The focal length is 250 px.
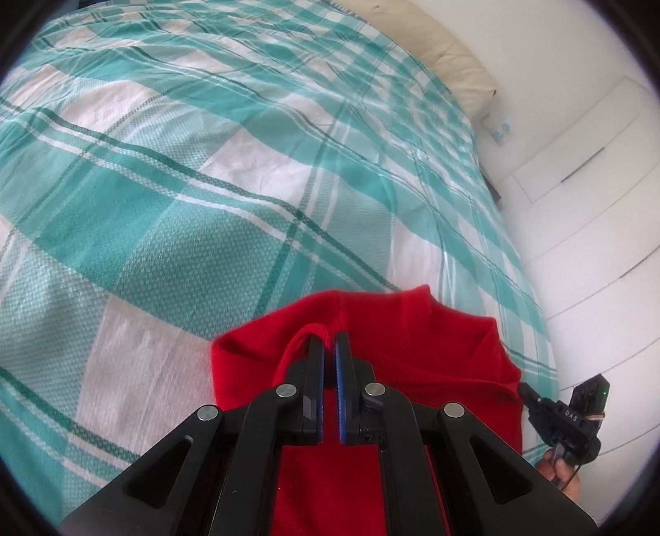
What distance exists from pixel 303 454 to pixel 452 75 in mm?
1595

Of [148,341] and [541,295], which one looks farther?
[541,295]

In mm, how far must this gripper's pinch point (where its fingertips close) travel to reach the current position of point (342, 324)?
22

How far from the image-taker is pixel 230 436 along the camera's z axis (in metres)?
0.061

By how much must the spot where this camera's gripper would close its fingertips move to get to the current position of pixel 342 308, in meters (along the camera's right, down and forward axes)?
(0.010, -0.014, 0.024)

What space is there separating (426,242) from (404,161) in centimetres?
20.7

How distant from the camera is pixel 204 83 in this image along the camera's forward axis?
0.196 metres

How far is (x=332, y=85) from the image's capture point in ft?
1.475

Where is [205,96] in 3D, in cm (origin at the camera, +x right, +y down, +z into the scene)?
(-12.0, -17.7, 18.7)

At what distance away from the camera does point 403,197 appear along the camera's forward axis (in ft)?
0.930

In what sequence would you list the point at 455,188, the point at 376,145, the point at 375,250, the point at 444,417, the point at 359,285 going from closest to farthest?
the point at 444,417
the point at 359,285
the point at 375,250
the point at 376,145
the point at 455,188

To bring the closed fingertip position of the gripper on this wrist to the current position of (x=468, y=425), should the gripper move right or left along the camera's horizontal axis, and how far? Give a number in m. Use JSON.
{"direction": "right", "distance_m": 0.042}

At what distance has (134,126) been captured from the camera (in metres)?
0.131

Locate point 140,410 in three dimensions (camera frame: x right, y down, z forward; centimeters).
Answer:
(-8.9, 6.5, 8.5)

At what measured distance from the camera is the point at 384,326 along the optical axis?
17.5 cm

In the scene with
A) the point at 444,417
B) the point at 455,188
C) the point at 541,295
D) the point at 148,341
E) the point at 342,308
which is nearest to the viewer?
the point at 444,417

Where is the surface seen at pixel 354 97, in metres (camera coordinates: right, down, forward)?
(0.063, -0.398, 0.470)

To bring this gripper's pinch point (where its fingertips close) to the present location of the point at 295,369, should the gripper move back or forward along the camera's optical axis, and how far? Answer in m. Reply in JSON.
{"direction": "back", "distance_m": 0.039}

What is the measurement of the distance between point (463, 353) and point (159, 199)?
29.2 cm

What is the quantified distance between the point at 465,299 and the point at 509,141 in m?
1.846

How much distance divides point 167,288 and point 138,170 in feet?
0.286

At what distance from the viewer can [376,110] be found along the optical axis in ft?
1.630

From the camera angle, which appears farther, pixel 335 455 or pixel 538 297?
pixel 538 297

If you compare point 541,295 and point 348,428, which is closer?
point 348,428

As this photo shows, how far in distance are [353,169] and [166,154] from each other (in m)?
0.190

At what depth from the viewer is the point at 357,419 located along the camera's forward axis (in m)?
0.067

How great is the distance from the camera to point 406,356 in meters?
0.179
